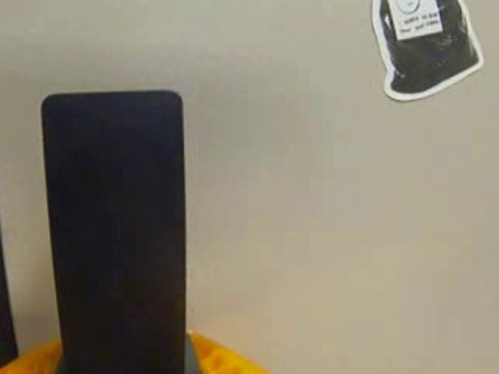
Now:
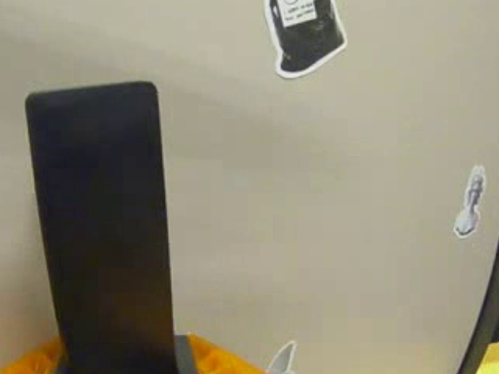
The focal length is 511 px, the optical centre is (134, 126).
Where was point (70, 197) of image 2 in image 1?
moved
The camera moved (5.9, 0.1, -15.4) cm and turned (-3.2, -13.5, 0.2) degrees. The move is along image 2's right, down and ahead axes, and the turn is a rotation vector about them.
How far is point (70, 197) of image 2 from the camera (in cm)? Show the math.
In image 1: it moved, so can't triangulate
Estimated depth ≈ 11.0 cm
